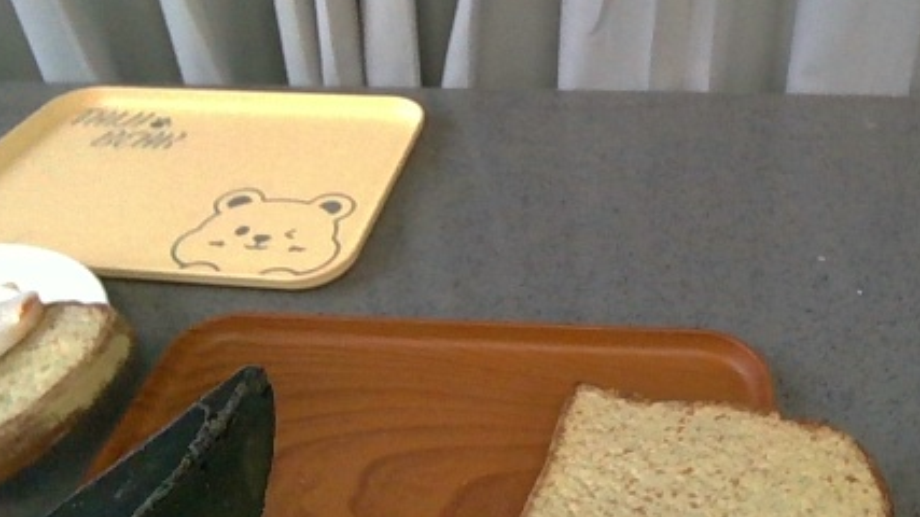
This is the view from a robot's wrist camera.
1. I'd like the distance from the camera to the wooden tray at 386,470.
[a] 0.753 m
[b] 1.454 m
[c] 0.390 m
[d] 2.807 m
c
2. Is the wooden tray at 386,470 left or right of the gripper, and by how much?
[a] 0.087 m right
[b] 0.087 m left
b
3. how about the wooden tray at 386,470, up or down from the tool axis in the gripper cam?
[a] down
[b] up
a
